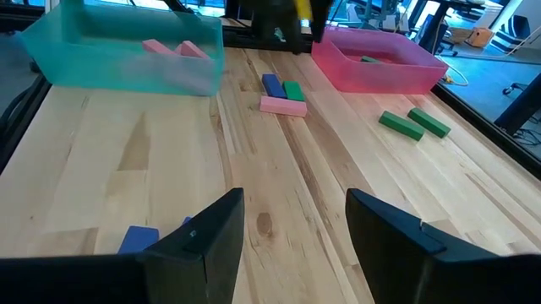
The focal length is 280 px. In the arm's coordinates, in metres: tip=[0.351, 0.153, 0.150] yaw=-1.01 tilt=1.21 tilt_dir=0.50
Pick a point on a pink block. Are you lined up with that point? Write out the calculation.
Pink block: at (273, 105)
Going straight down, the gripper lands: below the picture
Gap right in the picture ≈ 0.007 m
Gap up in the picture ≈ 0.304 m
Picture right, in the arm's axes = (cos(yaw), sin(yaw)) = (cos(-1.01), sin(-1.01)) = (0.532, -0.847)
Picture up, in the arm's axes = (-sin(yaw), cos(yaw)) = (0.847, 0.532)
Move = gap right × picture right + gap up × picture up = 0.007 × (0.532, -0.847) + 0.304 × (0.847, 0.532) = (0.261, 0.156) m
Goal = tip + move = (0.351, 0.153) + (0.261, 0.156) = (0.612, 0.309) m
Distance to move = √(0.261² + 0.156²) = 0.304 m
Lined up (within 0.02 m)? 0.304 ≥ 0.02, so no
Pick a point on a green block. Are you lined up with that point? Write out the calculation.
Green block: at (402, 126)
Going straight down, the gripper lands: below the picture
Gap right in the picture ≈ 0.230 m
Gap up in the picture ≈ 0.308 m
Picture right, in the arm's axes = (cos(yaw), sin(yaw)) = (cos(-1.01), sin(-1.01)) = (0.532, -0.847)
Picture up, in the arm's axes = (-sin(yaw), cos(yaw)) = (0.847, 0.532)
Move = gap right × picture right + gap up × picture up = 0.230 × (0.532, -0.847) + 0.308 × (0.847, 0.532) = (0.383, -0.031) m
Goal = tip + move = (0.351, 0.153) + (0.383, -0.031) = (0.734, 0.122) m
Distance to move = √(0.383² + (-0.031)²) = 0.384 m
Lined up (within 0.02 m)? 0.384 ≥ 0.02, so no
